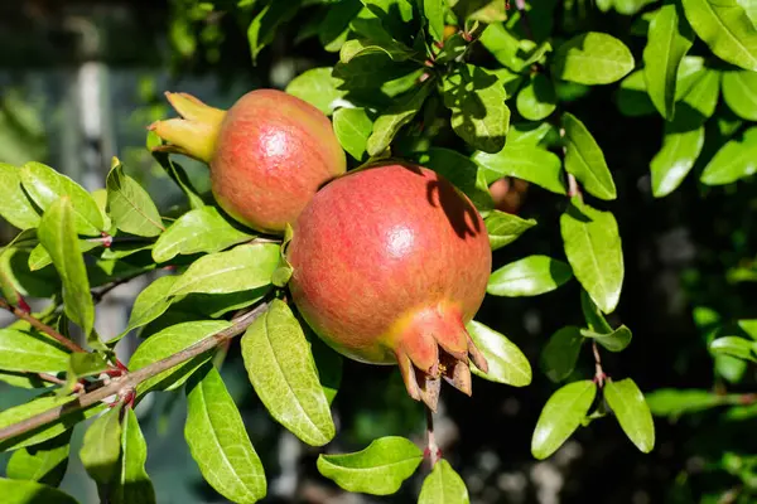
Edge to edge, how wide is the unripe pomegranate at (395, 272)?
=> 2.5 inches
width of the green leaf at (287, 374)?
=> 0.8 inches
Need depth of the green leaf at (287, 374) from the camera.
=> 14.9 inches
